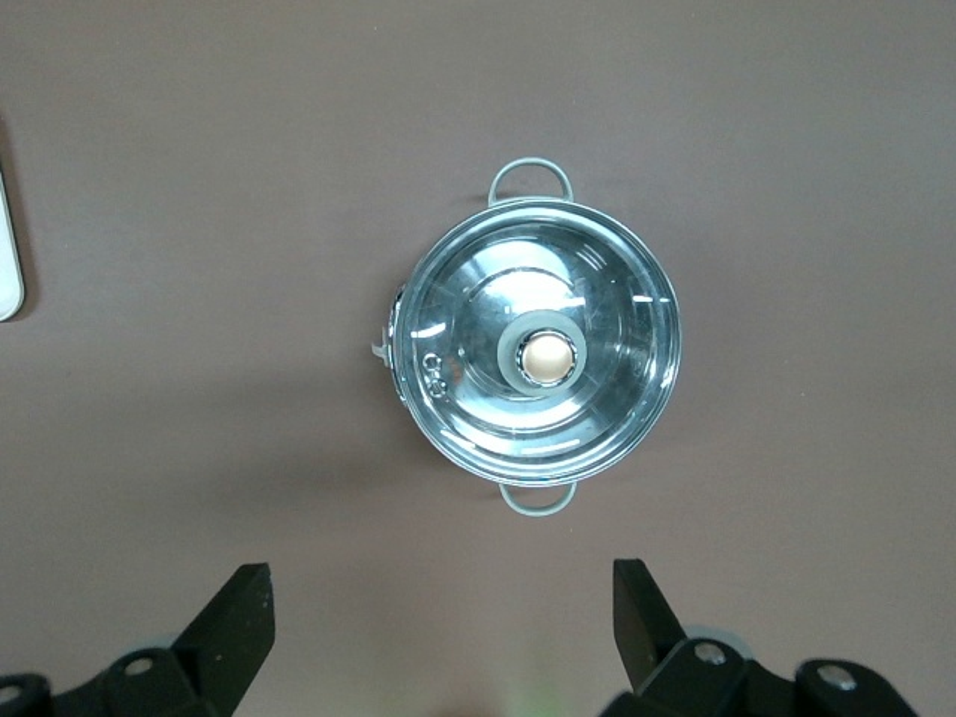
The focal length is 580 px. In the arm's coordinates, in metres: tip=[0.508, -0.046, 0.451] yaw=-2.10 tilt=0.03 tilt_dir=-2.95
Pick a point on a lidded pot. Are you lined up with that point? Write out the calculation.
Lidded pot: at (535, 356)
Going straight down, the gripper lands at: (458, 368)
Offset right in the picture ≈ 0.059 m
Offset up in the picture ≈ 0.025 m
Picture right, in the arm's axes = (cos(yaw), sin(yaw)) = (cos(-2.10), sin(-2.10)) = (-0.505, -0.863)
Picture up, in the arm's axes = (-sin(yaw), cos(yaw)) = (0.863, -0.505)
Move = offset right * picture right + offset up * picture up = 0.059 * (-0.505, -0.863) + 0.025 * (0.863, -0.505) = (-0.008, -0.064) m
Target = tip + move = (0.508, -0.046) + (-0.008, -0.064) = (0.500, -0.110) m
Length of the move = sqrt((-0.008)^2 + (-0.064)^2) = 0.064 m
Lined up (within 0.02 m)? 0.064 >= 0.02, so no
